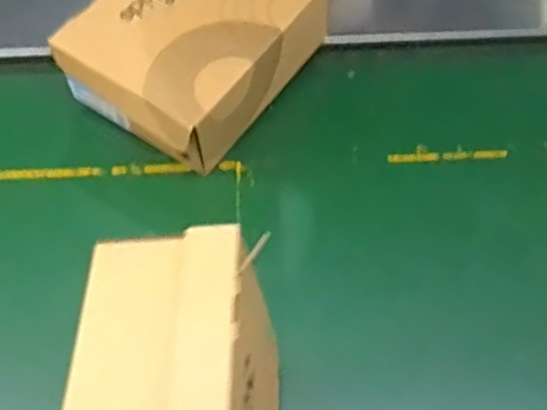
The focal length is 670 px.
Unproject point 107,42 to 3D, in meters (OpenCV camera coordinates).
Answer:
(-0.214, -0.209, 0.855)

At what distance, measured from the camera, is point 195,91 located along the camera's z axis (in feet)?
2.621

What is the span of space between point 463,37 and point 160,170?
0.498 meters

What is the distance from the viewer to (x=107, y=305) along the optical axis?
0.504 metres

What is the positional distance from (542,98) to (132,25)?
57.2 centimetres

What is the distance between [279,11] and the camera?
0.873 metres

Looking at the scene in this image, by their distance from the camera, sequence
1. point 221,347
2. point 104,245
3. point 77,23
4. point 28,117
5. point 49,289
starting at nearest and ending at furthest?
point 221,347 → point 104,245 → point 49,289 → point 77,23 → point 28,117

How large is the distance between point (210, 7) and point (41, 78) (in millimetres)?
279

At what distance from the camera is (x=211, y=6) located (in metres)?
0.878

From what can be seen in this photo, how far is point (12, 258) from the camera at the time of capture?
0.809 meters

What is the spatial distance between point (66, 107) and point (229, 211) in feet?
1.011

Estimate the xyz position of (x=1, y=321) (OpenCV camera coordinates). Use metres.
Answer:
(-0.301, 0.128, 0.763)

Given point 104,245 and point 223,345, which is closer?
point 223,345

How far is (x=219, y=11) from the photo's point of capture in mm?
875

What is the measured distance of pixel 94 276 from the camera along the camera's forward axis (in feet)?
1.705

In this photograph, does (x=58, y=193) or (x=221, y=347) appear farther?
(x=58, y=193)

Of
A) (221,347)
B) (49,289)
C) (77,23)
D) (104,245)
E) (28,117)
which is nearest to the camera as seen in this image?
(221,347)

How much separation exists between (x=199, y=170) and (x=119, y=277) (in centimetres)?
36.9

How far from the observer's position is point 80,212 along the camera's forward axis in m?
0.836

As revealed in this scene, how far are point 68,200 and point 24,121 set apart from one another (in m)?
0.186

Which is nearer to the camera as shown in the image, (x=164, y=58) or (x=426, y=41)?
(x=164, y=58)

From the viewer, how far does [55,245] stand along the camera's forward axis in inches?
31.98

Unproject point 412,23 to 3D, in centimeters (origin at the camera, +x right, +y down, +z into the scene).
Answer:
(21.3, -27.9, 101.3)
